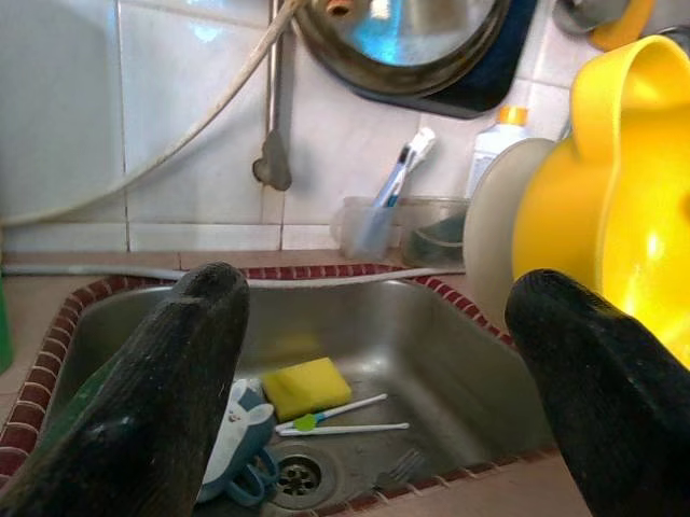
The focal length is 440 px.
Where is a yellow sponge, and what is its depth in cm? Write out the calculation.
Position in the image: (307, 389)
Endpoints: (300, 364), (314, 412)
Apparent size = √((314 - 300)² + (412 - 364)²) = 50 px
Real size ≈ 6.4 cm
Distance = focal length · real size / apparent size = 440 · 6.4 / 50 = 56.3 cm
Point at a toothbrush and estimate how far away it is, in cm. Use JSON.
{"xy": [335, 411], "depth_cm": 51.8}
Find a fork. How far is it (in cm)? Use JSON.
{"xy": [398, 469], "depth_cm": 45.7}
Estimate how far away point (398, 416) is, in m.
0.530
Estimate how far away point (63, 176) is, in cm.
46.5
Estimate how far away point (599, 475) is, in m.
0.070
